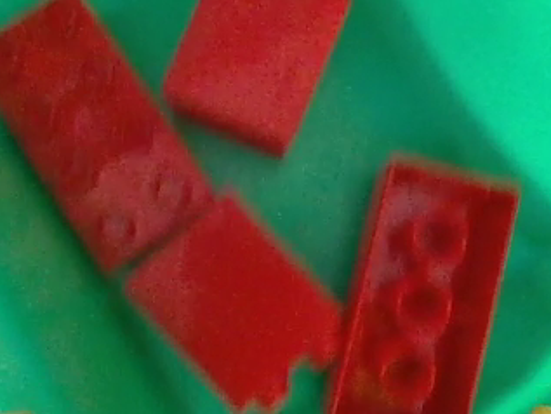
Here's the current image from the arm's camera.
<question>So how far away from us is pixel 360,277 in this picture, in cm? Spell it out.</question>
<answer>Sixteen centimetres.</answer>
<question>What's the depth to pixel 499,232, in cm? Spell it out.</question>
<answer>Sixteen centimetres.</answer>
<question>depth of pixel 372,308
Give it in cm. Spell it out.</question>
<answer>Sixteen centimetres.</answer>
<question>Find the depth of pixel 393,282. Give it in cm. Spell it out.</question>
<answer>Sixteen centimetres.</answer>
